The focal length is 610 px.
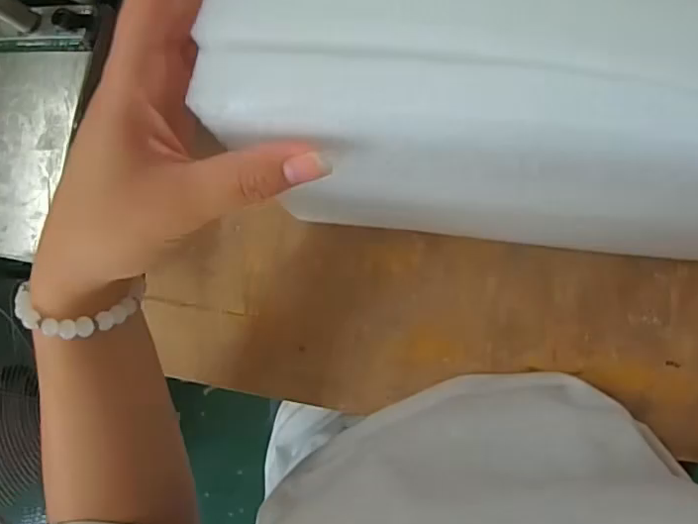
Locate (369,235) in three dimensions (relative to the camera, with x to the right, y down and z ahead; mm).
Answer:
(13, -17, 385)

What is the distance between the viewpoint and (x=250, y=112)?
20.0 cm

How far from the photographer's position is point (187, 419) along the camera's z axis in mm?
1071

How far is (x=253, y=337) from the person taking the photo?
0.387 m

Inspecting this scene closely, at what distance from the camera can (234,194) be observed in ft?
0.697

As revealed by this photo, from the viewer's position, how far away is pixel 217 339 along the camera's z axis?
39.1 centimetres

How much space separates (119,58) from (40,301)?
0.104 metres

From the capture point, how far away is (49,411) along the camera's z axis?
263mm

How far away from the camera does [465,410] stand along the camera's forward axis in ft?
1.073

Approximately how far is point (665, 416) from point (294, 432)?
11.16 inches

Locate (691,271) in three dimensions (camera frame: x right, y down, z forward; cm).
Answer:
(22.6, 0.3, 35.7)

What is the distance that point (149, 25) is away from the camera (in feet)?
0.660

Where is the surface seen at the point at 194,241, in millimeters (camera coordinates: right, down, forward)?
(-103, -15, 398)

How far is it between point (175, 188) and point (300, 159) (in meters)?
0.046

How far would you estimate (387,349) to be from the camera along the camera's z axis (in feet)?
1.248
